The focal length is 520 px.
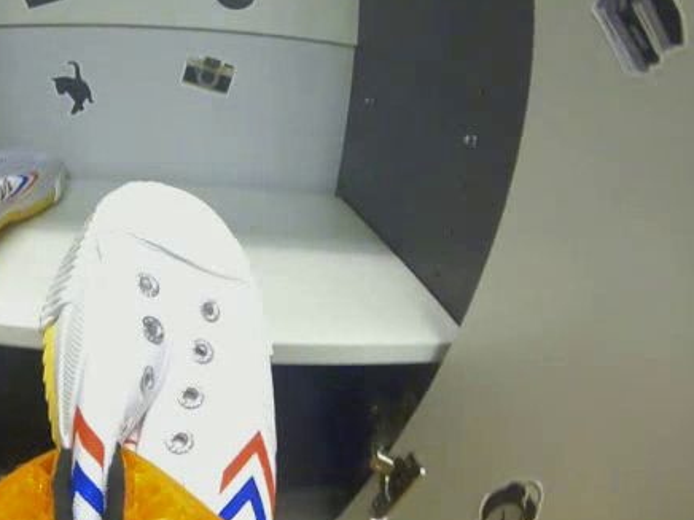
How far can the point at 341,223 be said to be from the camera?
17.09 inches

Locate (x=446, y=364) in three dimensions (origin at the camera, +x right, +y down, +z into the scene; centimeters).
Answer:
(5.7, 6.1, 27.5)

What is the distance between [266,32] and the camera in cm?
43.4

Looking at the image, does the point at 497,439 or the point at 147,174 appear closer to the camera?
the point at 497,439

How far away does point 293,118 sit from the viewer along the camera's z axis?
0.478 m

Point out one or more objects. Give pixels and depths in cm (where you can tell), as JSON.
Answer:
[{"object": "white canvas shoe", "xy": [163, 337]}, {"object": "hinge", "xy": [392, 481], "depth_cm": 29.5}]

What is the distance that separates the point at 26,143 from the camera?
398 mm

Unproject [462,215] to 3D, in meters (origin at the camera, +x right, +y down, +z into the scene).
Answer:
(0.071, -0.028, 0.307)

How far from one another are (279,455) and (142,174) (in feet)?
1.030

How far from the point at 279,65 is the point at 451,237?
256 mm

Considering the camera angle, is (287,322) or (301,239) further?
(301,239)

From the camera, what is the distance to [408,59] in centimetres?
36.8

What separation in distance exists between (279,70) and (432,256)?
0.816 feet

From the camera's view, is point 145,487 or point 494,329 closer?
point 145,487

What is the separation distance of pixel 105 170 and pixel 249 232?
175mm

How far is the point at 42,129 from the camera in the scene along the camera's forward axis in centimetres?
39.9

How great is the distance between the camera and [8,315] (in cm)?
20.3

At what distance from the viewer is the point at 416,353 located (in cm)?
27.4
